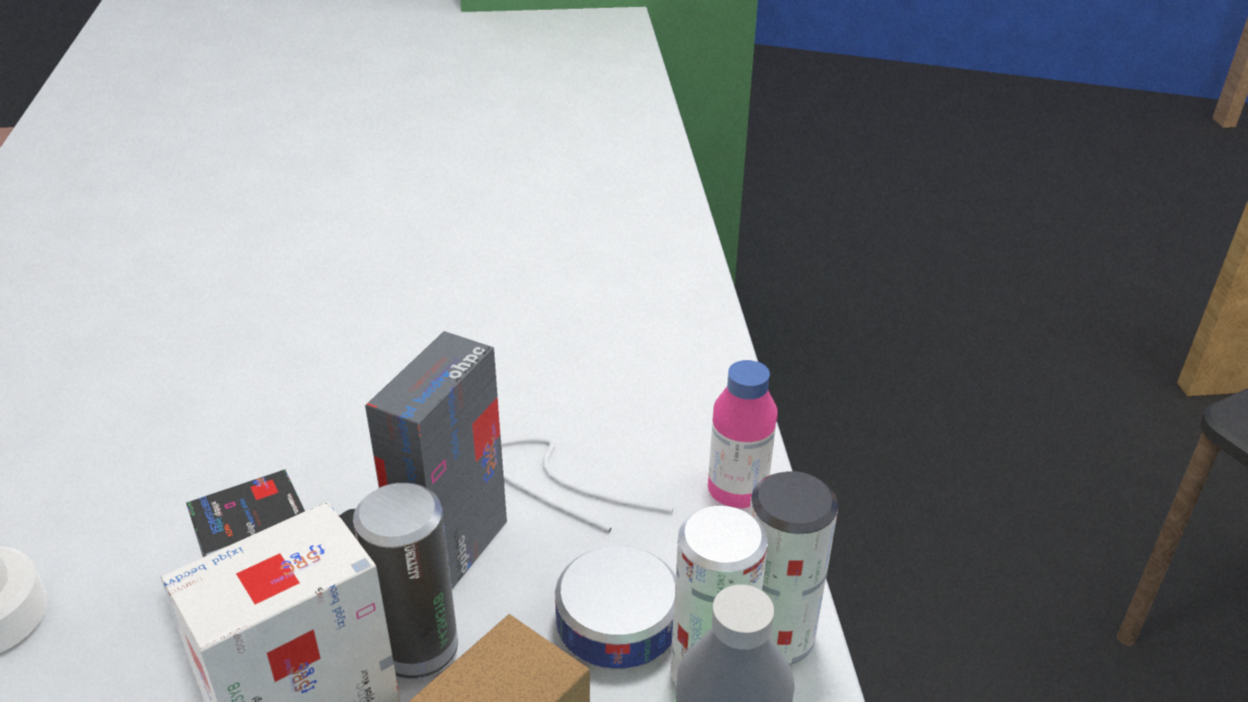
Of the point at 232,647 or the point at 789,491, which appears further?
the point at 789,491

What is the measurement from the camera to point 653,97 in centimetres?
145.8

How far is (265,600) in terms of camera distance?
0.61 m

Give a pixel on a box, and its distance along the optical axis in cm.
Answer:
[446, 441], 74.7 cm

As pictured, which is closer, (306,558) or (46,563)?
(306,558)

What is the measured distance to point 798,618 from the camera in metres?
0.74

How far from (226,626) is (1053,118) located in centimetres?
314.6

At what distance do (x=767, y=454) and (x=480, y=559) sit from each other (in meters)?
0.23

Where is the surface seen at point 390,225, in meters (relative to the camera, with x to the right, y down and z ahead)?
(-0.245, -0.131, 1.208)

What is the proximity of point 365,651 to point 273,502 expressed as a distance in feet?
0.56

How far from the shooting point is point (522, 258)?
1.16 m

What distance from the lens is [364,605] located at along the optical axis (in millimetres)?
637

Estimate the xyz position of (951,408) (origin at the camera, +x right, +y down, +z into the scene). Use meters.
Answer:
(0.643, 0.113, 2.269)

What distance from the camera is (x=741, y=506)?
885mm

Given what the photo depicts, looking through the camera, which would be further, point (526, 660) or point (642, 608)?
point (642, 608)

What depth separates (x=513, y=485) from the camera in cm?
90.0

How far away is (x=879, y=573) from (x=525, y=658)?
4.332ft

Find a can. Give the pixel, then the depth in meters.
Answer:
(616,607), 0.764 meters

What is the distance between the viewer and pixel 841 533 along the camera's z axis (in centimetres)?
200.1
